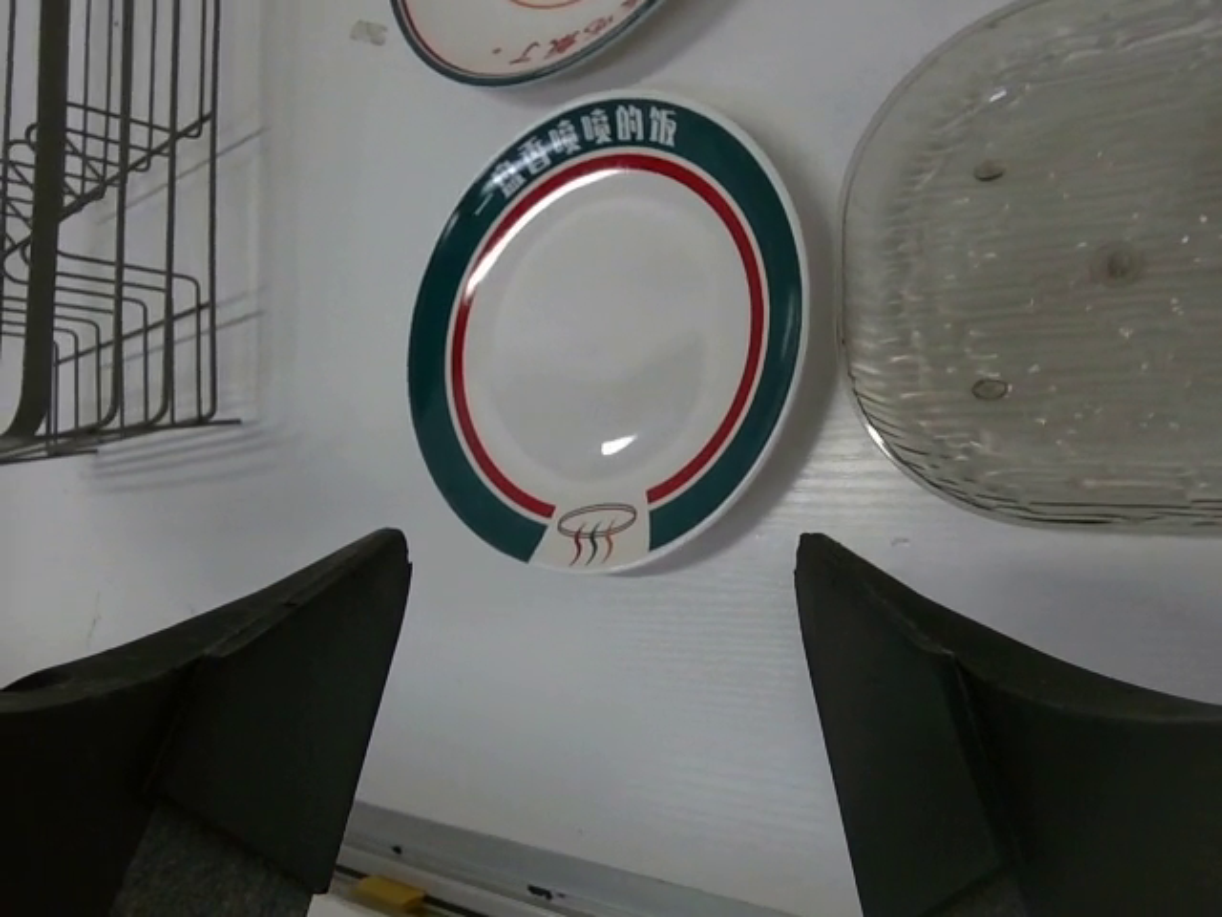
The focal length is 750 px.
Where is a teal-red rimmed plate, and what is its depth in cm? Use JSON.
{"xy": [608, 344], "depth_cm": 29.0}
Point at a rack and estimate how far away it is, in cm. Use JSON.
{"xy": [111, 81], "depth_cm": 53.8}
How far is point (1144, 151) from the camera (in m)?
0.200
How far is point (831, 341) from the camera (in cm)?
24.4
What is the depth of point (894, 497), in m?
0.231
